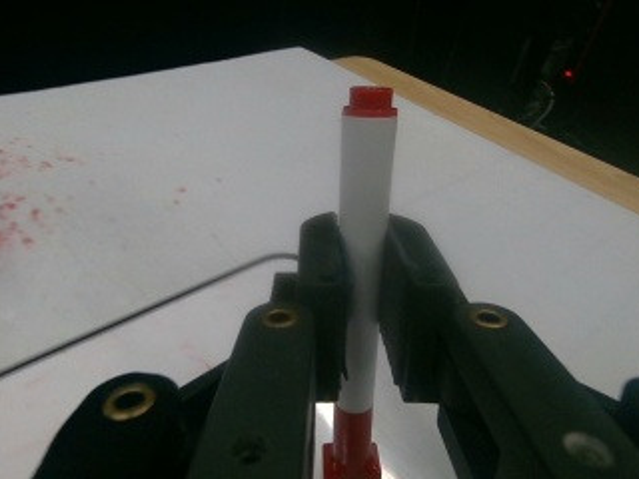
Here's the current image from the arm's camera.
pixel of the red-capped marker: <364, 240>
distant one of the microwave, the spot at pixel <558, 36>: Not in frame
